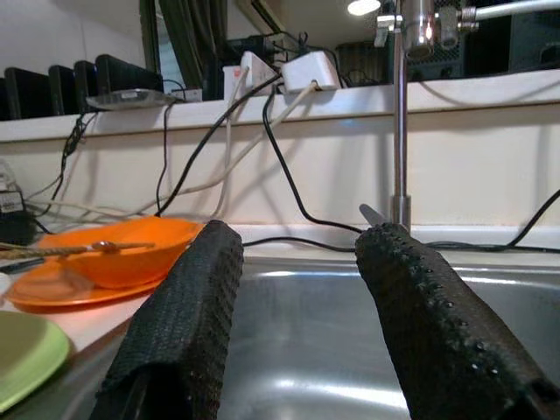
> Tell me how far into the scene the spot at pixel (496, 166) sits, measured from the camera. I need it in meters. Answer in a sentence.
The distance between the camera and the spot at pixel (496, 166) comes out to 0.471 metres.
> which one is more distant the tap at (401, 115) or the spot at pixel (175, 176)
Answer in a sentence.
Of the tap at (401, 115) and the spot at pixel (175, 176), the more distant from the viewpoint is the spot at pixel (175, 176).
> How far does the orange bowl at (122, 268) sit from the tap at (401, 115) in meters? Answer in a sentence.
The segment joining the tap at (401, 115) and the orange bowl at (122, 268) has a length of 0.373 metres.
> Guess how far the spot at pixel (334, 279) is from the lens. I need it in meters. Answer in a sentence.
Along the camera's viewing axis, the spot at pixel (334, 279) is 0.451 metres out.
> what depth is the spot at pixel (514, 223) at
I need it in meters. Answer in a sentence.
From where the picture was taken, the spot at pixel (514, 223) is about 0.480 metres away.
> Give me the range from the camera to the orange bowl at (122, 268). I need it in meters. Answer in a sentence.
The depth of the orange bowl at (122, 268) is 0.377 metres.
> Depth of the spot at pixel (298, 396) from the viewer in meters? Answer in a sentence.
Seen from the camera, the spot at pixel (298, 396) lies at a depth of 0.458 metres.
> Tell me how far into the scene the spot at pixel (474, 51) sits, measured from the camera. I need it in meters. Answer in a sentence.
From where the picture was taken, the spot at pixel (474, 51) is about 0.522 metres away.
